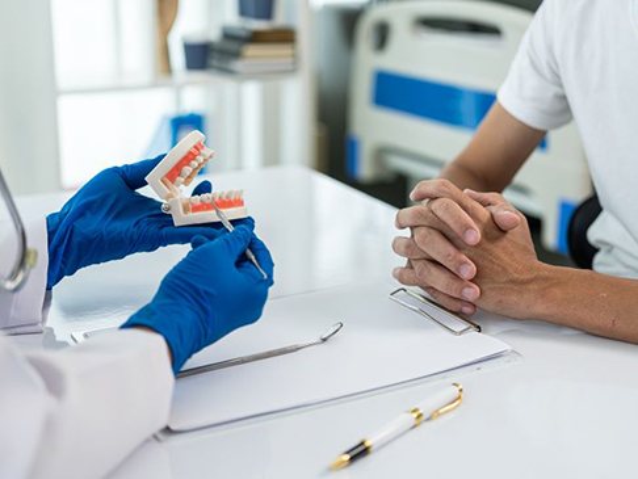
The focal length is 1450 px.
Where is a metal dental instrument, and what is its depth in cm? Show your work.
Pixel: (263, 353)
Edges: (177, 377), (343, 326)
Size in the image = sqrt((343 - 177)^2 + (377 - 326)^2) = 174 px
True size ≈ 13.8 cm
Depth = focal length * true size / size in the image = 1450 * 13.8 / 174 = 115.0 cm
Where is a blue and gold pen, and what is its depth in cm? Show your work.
Pixel: (403, 424)
Edges: (330, 467), (462, 389)
Size in the image = sqrt((462 - 330)^2 + (467 - 389)^2) = 153 px
True size ≈ 11.0 cm
Depth = focal length * true size / size in the image = 1450 * 11.0 / 153 = 104.2 cm
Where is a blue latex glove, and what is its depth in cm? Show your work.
Pixel: (114, 223)
Edges: (49, 239), (251, 218)
Size in the image = sqrt((251 - 49)^2 + (239 - 218)^2) = 203 px
True size ≈ 17.4 cm
Depth = focal length * true size / size in the image = 1450 * 17.4 / 203 = 124.3 cm
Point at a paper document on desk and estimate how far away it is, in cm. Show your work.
Pixel: (328, 364)
Edges: (176, 390), (507, 345)
Size in the image = sqrt((507 - 176)^2 + (390 - 345)^2) = 334 px
True size ≈ 26.0 cm
Depth = focal length * true size / size in the image = 1450 * 26.0 / 334 = 112.9 cm
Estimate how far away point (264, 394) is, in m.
1.066
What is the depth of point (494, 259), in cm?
123.2
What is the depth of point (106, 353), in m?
0.992
